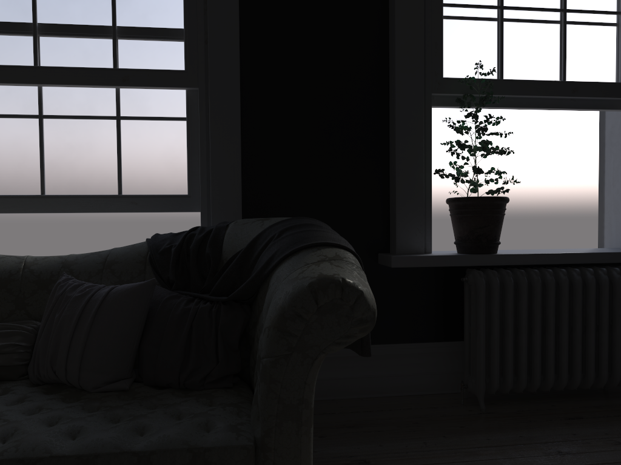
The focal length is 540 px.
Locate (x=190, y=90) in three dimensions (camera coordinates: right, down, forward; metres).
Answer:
(-0.71, -0.90, 3.17)

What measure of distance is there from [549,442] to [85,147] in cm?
298

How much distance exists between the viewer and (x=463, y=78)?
3.34 m

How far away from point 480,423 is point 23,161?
2.96 meters

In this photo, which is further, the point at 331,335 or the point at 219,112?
the point at 219,112

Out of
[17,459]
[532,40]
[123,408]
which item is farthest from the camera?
[532,40]

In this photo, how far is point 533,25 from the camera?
341 centimetres

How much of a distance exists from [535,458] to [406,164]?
1735 mm

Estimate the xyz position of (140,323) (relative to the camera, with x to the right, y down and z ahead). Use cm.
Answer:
(-70, 33, 223)

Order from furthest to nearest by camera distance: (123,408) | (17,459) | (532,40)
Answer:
(532,40)
(123,408)
(17,459)

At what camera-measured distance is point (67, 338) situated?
216 cm

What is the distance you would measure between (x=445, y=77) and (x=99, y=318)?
8.00 ft

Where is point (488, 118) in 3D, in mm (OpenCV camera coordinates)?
(1069, -751, 3230)

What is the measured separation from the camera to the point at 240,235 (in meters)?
2.44

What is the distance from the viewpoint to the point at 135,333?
221 cm

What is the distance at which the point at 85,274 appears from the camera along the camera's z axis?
255 centimetres

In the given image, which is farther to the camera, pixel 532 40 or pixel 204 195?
pixel 532 40

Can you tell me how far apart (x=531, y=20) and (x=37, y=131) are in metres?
3.08

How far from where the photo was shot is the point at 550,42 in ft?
11.3

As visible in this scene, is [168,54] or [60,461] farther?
[168,54]

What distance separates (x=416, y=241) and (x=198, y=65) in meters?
1.66

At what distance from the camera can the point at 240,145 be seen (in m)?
3.14

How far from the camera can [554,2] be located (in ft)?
11.2
